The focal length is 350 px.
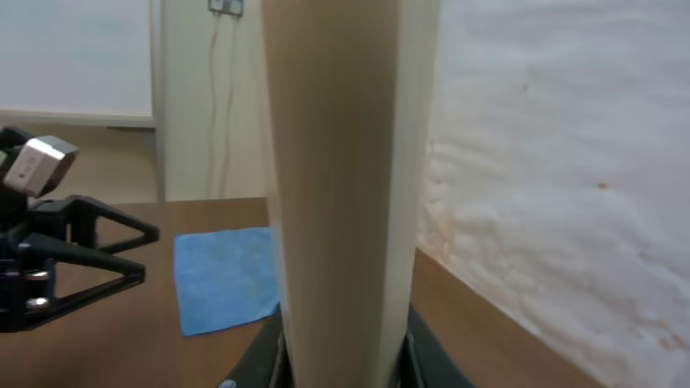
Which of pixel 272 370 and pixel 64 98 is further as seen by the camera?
pixel 64 98

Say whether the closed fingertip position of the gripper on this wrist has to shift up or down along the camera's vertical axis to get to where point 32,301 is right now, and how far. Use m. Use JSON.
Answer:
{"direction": "down", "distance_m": 0.046}

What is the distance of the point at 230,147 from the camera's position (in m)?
1.579

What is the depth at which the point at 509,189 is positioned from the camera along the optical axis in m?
0.592

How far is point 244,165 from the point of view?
1.635 metres

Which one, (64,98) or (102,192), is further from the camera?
(102,192)

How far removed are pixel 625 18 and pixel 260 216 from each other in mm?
746

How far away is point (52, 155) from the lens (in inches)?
10.85

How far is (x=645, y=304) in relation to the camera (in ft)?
1.399

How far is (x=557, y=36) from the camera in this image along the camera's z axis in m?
0.513

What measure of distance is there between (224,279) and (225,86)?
1.105m

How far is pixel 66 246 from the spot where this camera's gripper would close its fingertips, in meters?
0.263

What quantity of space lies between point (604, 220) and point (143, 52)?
144.6cm

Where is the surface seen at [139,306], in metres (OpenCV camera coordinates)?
(-0.294, 0.159, 0.508)

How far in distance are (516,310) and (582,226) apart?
6.99 inches

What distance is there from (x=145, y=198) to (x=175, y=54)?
59.4 centimetres

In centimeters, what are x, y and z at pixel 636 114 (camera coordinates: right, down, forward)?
(36.2, -10.1, 43.2)

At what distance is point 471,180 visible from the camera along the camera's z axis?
660 mm

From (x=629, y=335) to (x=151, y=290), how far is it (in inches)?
26.28

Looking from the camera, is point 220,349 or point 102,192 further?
point 102,192

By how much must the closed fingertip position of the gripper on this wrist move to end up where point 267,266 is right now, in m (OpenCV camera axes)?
(-0.138, 0.097, 0.545)

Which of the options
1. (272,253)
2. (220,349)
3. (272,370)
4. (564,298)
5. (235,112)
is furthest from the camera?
(235,112)

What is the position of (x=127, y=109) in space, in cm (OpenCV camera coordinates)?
(-80.2, -32.5, 130.7)

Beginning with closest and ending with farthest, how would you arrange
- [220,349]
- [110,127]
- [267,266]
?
[220,349], [267,266], [110,127]

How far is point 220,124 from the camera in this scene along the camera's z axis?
4.989 feet

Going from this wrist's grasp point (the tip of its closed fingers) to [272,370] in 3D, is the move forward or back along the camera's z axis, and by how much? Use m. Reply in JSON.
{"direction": "back", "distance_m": 0.029}

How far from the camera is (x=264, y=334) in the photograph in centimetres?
7.8
